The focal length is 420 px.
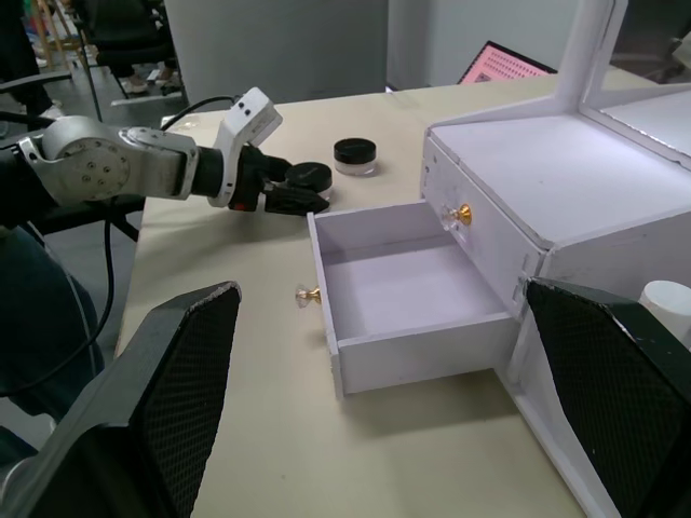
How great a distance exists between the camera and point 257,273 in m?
0.388

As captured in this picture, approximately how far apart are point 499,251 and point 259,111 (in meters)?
0.259

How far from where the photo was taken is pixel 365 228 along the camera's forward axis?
14.65 inches

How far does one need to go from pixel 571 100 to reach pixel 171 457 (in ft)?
1.280

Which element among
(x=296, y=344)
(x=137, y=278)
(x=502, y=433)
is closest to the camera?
(x=502, y=433)

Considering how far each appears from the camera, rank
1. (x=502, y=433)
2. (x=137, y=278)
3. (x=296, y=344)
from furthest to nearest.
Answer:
(x=137, y=278) → (x=296, y=344) → (x=502, y=433)

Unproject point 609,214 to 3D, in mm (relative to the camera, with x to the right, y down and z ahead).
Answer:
(143, -23, 231)

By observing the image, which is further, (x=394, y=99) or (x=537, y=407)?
(x=394, y=99)

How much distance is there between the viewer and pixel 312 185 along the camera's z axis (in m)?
0.471

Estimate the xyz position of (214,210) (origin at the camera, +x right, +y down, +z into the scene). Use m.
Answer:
(-0.152, -0.051, 0.474)

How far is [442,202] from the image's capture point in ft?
1.073

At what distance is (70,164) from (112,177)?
33 millimetres

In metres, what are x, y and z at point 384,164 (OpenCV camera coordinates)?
(0.047, -0.120, 0.555)

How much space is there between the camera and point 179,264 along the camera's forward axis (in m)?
0.401

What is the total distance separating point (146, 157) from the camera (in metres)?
0.369

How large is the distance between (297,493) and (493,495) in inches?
4.33

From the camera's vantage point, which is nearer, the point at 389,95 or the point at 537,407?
the point at 537,407

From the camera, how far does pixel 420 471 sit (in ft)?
0.807

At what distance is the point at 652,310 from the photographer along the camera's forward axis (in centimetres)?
19.2

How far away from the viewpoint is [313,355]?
1.028 ft

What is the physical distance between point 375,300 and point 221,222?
0.209 meters

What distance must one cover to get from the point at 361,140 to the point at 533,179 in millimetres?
317

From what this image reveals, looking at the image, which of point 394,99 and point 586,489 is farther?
point 394,99
